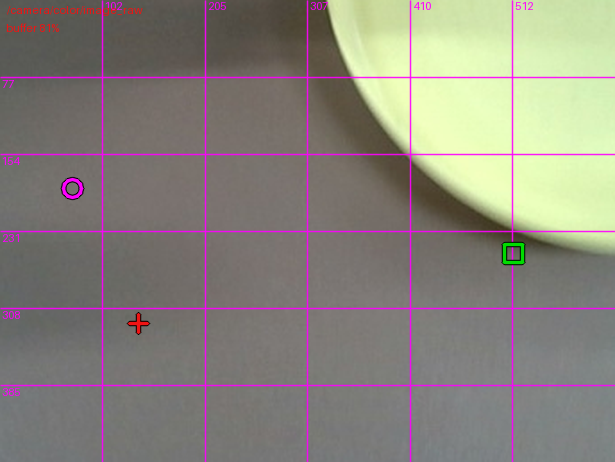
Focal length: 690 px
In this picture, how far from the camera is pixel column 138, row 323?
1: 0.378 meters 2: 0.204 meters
2: 0.204 meters
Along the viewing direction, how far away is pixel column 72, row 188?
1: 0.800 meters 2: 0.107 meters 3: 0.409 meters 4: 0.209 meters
4: 0.209 meters
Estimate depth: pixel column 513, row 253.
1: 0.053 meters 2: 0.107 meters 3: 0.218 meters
3: 0.218 meters
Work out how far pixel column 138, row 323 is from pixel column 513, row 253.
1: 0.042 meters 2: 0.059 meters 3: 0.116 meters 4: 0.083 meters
3: 0.116 meters
